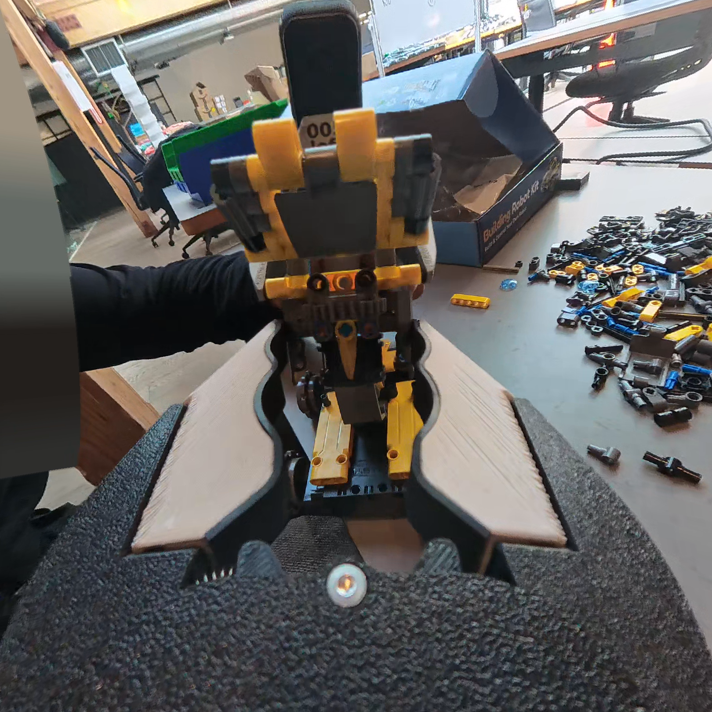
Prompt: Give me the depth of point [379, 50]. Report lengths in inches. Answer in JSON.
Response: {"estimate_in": 101.2}

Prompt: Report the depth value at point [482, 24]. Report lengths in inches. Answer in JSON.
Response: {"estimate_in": 176.0}

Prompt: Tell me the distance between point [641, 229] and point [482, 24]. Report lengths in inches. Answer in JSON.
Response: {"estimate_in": 229.8}

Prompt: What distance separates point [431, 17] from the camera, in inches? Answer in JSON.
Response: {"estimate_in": 104.8}

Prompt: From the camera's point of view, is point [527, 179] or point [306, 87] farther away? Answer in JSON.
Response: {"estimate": "point [527, 179]"}

